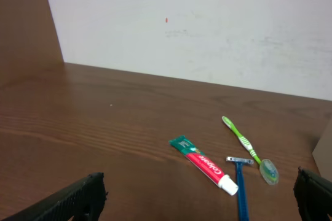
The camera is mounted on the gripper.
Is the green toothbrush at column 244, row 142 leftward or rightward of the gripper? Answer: Right.
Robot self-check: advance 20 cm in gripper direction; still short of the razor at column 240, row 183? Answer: No.
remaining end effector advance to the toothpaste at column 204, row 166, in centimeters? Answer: 16.6 cm.
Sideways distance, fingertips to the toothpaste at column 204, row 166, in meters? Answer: Right by 0.012 m.
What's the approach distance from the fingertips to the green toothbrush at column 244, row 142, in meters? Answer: 0.235 m.
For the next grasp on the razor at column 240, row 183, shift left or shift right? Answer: Right.
